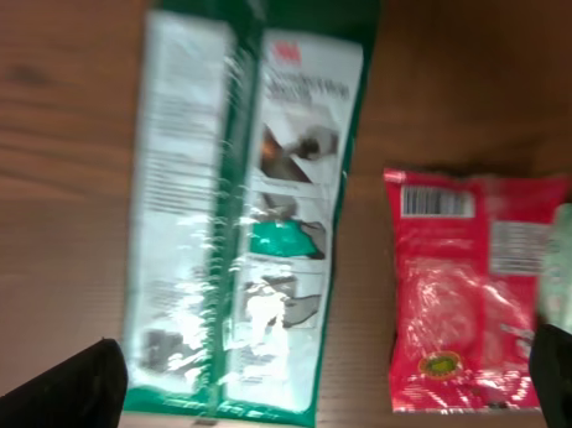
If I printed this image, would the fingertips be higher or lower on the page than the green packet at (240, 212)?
Lower
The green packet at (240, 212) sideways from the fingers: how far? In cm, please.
Left: 4.8cm
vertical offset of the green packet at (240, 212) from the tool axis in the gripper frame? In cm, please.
Down: 2.6cm
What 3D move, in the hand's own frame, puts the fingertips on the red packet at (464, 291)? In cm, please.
Right: 8.9cm, down: 7.0cm and forward: 13.4cm
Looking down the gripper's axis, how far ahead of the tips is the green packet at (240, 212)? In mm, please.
About 155mm
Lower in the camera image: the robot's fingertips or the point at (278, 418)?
The point at (278, 418)
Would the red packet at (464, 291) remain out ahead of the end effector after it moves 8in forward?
No
